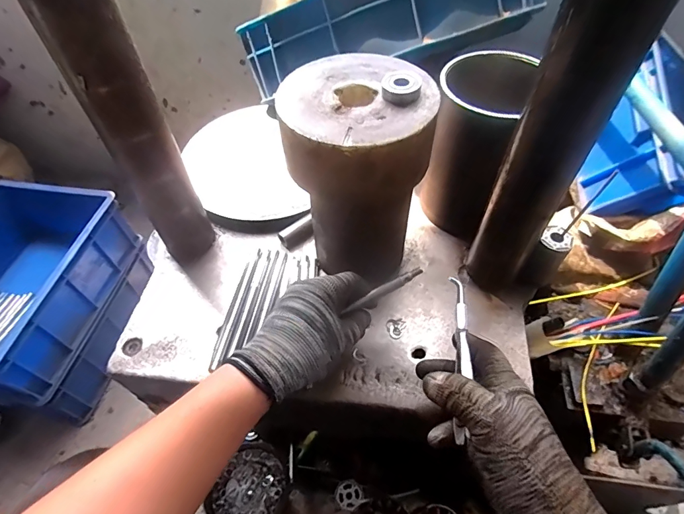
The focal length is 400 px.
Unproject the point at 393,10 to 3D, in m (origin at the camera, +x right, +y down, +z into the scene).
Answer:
(0.072, -0.340, 0.558)

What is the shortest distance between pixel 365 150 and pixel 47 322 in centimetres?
68.8

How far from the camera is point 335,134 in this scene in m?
0.33

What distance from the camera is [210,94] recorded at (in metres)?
1.02

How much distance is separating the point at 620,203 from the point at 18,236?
1.18 metres

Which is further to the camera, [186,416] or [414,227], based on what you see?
[414,227]

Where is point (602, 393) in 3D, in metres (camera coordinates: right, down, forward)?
(0.321, 0.168, 0.498)

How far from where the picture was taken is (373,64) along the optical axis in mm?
395

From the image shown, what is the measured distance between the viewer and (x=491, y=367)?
0.33 metres

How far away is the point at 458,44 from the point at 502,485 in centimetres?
53.2

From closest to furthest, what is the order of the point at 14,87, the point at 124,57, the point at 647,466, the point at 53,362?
the point at 124,57 < the point at 647,466 < the point at 53,362 < the point at 14,87

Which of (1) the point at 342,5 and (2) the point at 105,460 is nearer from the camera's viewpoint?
(2) the point at 105,460

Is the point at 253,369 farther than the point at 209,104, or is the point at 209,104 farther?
the point at 209,104

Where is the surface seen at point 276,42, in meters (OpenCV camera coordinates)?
(-0.100, -0.328, 0.619)

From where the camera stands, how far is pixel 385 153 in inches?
13.05

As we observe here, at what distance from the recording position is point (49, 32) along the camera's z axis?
0.31 meters

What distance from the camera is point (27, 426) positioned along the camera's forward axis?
33.30 inches

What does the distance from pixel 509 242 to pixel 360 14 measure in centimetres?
38.9

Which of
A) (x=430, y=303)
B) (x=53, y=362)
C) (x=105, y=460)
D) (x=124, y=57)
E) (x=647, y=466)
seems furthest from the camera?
(x=53, y=362)

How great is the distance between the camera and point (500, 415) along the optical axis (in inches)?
10.59

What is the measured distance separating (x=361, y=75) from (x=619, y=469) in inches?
23.39

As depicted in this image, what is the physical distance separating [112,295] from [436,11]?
2.674 ft

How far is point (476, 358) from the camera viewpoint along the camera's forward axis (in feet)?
1.14
